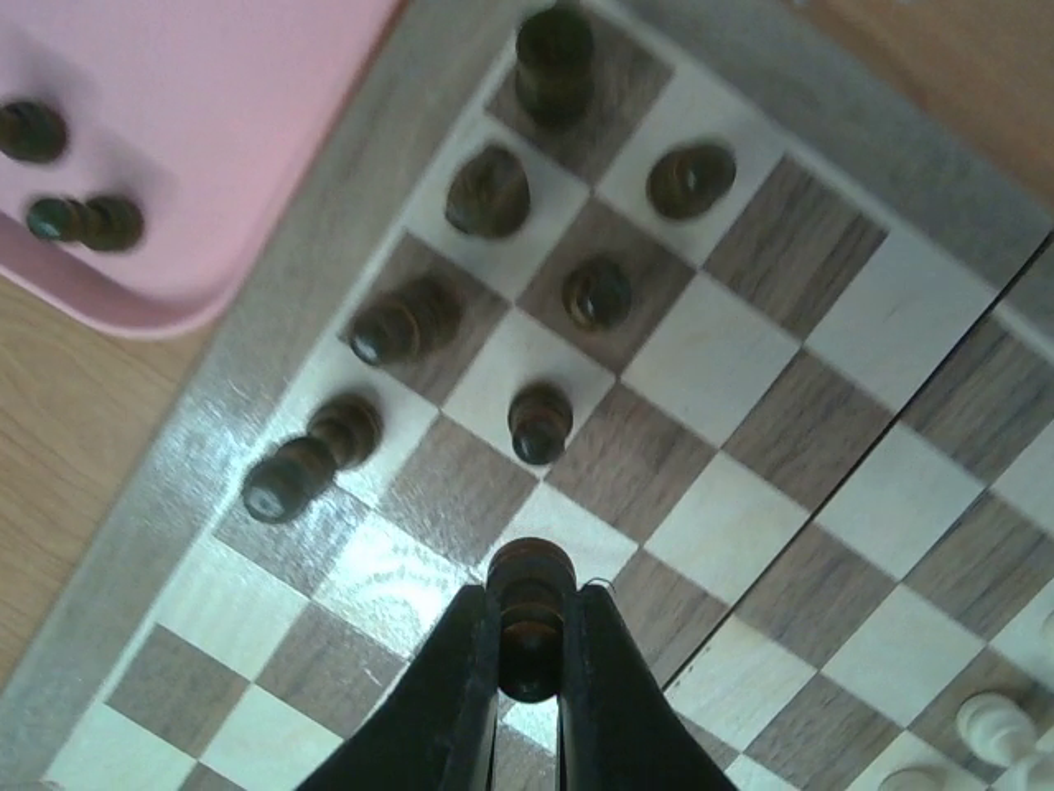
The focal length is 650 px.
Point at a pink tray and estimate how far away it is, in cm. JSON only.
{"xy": [200, 106], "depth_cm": 16.3}
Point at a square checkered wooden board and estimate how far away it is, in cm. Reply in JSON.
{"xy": [799, 478], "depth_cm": 15.4}
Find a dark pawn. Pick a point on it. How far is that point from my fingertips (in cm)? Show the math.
Where the fingertips would meet: pixel (534, 623), depth ≈ 9.5 cm
Dark pawn: pixel (341, 437), depth ≈ 13.7 cm
Forward = object depth - fingertip depth = 13.7 - 9.5 = 4.2 cm
Right of the fingertips ≈ -4.1 cm
Down from the fingertips ≈ -2.5 cm
Straight-line distance = sqrt(forward^2 + right^2 + down^2) = sqrt(4.2^2 + (-4.1)^2 + (-2.5)^2) = 6.4 cm
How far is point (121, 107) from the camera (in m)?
0.164
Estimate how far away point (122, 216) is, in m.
0.163
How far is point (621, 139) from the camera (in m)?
0.140
